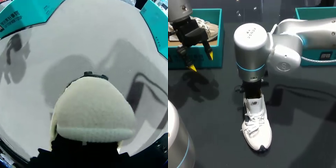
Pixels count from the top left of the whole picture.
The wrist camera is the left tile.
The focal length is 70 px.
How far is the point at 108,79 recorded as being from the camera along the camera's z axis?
144 millimetres

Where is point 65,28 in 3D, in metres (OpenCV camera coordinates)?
(-0.049, -0.144, 0.148)

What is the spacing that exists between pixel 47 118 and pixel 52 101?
0.042 m

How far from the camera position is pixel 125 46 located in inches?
5.89

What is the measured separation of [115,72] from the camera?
0.145 metres

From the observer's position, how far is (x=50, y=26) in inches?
5.82

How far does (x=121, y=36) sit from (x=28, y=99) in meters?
0.288

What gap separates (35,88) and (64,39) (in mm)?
129

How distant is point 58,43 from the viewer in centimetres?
14.6

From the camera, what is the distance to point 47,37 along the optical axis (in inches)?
5.74

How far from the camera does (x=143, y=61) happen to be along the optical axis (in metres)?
0.149

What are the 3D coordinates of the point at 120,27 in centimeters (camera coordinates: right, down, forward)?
(11.1, -16.9, 15.3)

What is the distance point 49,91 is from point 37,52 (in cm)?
10.0

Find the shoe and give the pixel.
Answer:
[93, 108]

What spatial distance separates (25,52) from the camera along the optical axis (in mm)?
142
